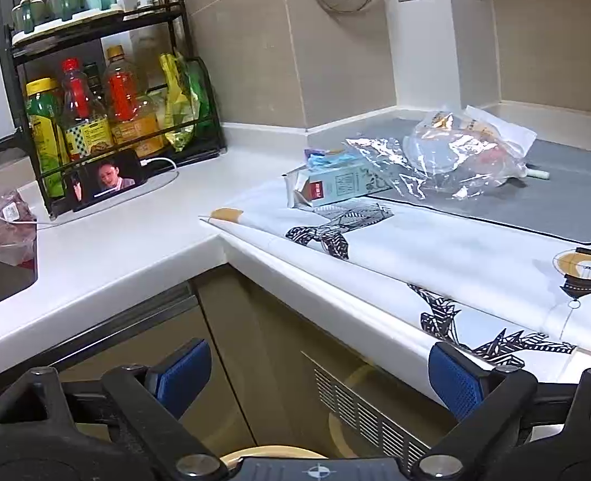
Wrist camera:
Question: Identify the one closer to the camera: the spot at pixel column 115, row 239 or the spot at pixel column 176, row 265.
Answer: the spot at pixel column 176, row 265

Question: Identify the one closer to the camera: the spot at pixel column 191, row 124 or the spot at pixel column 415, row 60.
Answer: the spot at pixel column 415, row 60

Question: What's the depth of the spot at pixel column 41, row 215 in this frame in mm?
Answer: 766 millimetres

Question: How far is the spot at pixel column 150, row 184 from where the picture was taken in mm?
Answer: 789 millimetres

